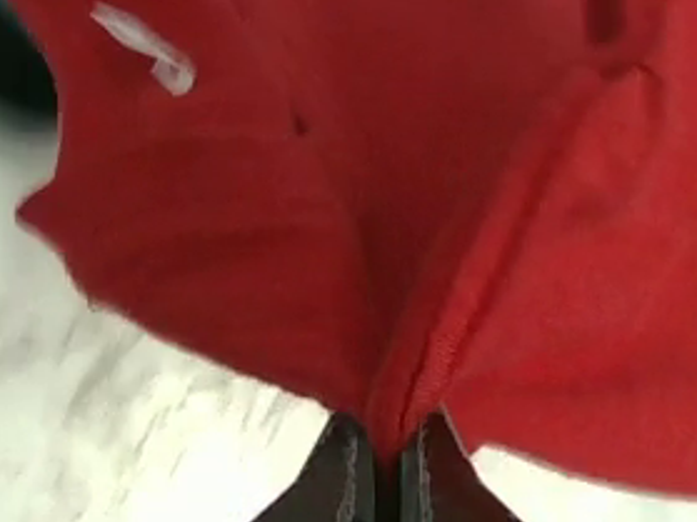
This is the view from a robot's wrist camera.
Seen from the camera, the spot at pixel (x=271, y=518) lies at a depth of 95 millimetres.
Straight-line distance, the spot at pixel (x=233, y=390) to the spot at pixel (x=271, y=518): 485 millimetres.
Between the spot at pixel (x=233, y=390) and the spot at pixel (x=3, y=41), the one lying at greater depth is the spot at pixel (x=233, y=390).
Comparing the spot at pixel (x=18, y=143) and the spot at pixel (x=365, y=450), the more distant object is the spot at pixel (x=18, y=143).
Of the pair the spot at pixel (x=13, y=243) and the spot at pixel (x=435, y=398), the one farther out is the spot at pixel (x=13, y=243).
